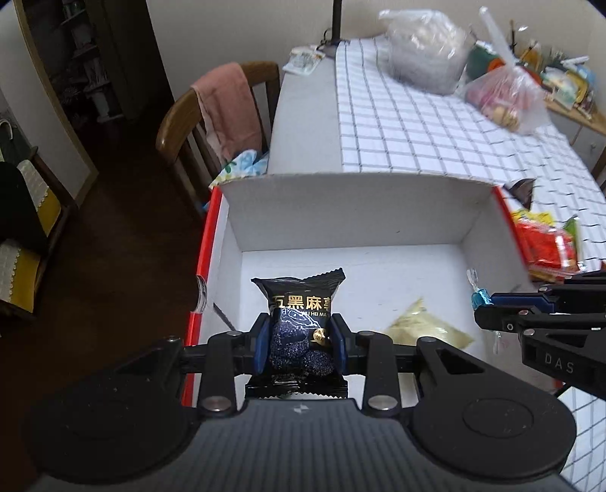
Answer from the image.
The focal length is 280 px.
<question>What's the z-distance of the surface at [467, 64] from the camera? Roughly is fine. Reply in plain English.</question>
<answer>The estimated depth of the surface at [467, 64] from the camera is 56cm.</answer>
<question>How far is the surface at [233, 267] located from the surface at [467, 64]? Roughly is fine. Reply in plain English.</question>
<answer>A string stretched from the surface at [233, 267] to the surface at [467, 64] would measure 81cm.</answer>
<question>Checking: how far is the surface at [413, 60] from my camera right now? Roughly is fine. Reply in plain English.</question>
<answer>Along the camera's viewing axis, the surface at [413, 60] is 51cm out.</answer>
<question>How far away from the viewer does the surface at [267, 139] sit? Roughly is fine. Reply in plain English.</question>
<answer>Seen from the camera, the surface at [267, 139] lies at a depth of 79cm.</answer>
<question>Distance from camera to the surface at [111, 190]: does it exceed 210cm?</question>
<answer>Nope.</answer>
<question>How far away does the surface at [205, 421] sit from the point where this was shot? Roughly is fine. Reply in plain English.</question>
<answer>The photo places the surface at [205, 421] at a depth of 5cm.</answer>
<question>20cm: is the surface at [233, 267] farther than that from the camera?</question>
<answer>Yep.</answer>
